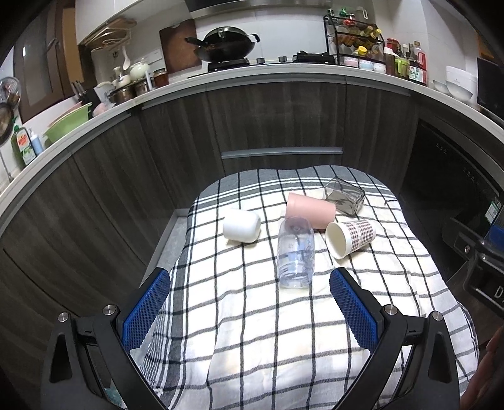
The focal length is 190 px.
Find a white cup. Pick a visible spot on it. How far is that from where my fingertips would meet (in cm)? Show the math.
Where the fingertips would meet: at (249, 264), depth ~ 13.1 cm
White cup: at (242, 225), depth ~ 38.3 cm
Forward = object depth - fingertip depth = 38.3 - 13.1 = 25.2 cm
Right of the fingertips ~ -1.5 cm
Down from the fingertips ~ -1.1 cm
Straight-line distance = sqrt(forward**2 + right**2 + down**2) = sqrt(25.2**2 + (-1.5)**2 + (-1.1)**2) = 25.3 cm
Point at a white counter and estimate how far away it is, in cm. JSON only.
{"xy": [283, 71], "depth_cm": 59.4}
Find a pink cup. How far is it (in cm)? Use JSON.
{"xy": [310, 210], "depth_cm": 38.4}
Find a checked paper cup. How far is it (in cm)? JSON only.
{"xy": [350, 238], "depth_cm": 31.6}
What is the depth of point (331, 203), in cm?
39.3
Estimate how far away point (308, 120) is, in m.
0.748
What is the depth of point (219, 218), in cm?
48.8
